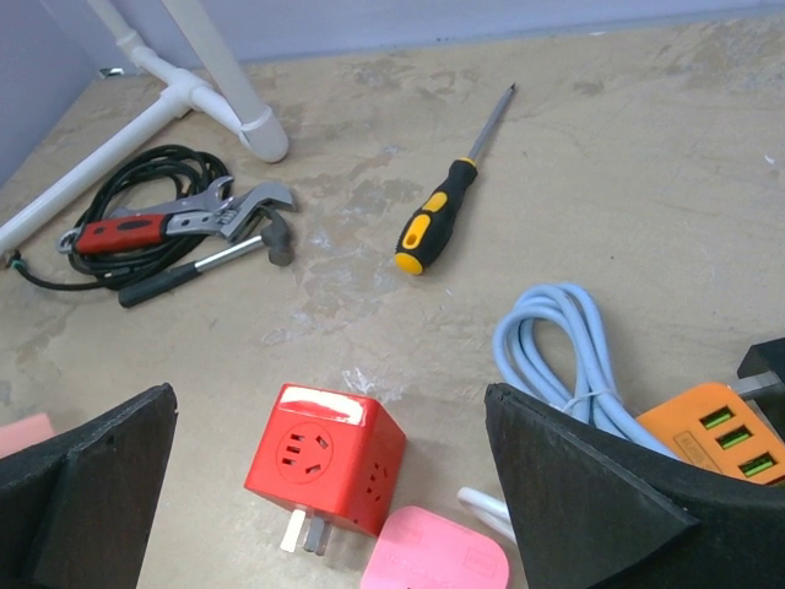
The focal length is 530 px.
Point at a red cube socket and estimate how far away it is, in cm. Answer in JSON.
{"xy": [323, 460], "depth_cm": 25.9}
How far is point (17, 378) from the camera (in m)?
0.48
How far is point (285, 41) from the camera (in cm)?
62.8
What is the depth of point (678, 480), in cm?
7.6
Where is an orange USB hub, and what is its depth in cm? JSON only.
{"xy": [727, 430], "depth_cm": 21.9}
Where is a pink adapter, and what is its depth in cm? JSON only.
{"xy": [436, 555], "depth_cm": 25.7}
